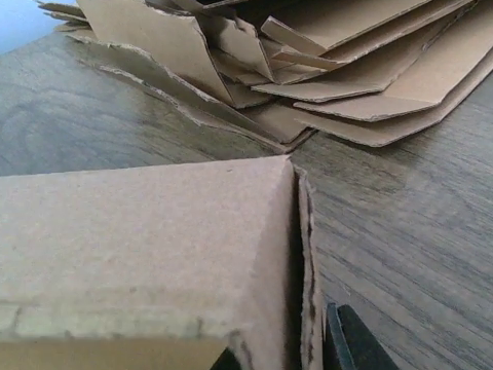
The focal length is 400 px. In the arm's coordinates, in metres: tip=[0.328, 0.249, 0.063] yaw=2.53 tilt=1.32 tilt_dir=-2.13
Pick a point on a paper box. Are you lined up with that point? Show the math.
Paper box: at (116, 279)
Going straight down, the gripper lands at: (302, 328)
Error right in the image ≈ -0.016 m
Error up in the image ≈ -0.020 m (measured parallel to the ground, though from here the point appears above the landing spot)
Image right, in the arm's axes = (cos(yaw), sin(yaw)) = (cos(2.53), sin(2.53)) = (-0.819, 0.574)
Image up, in the arm's axes = (-sin(yaw), cos(yaw)) = (-0.574, -0.819)
Move = error right × image right + error up × image up = -0.016 × (-0.819, 0.574) + (-0.020) × (-0.574, -0.819) = (0.025, 0.007) m
New position = tip + move = (0.328, 0.249) + (0.025, 0.007) = (0.353, 0.256) m
Distance to move = √(0.025² + 0.007²) = 0.026 m
Lined up (within 0.02 m)? 0.026 ≥ 0.02, so no
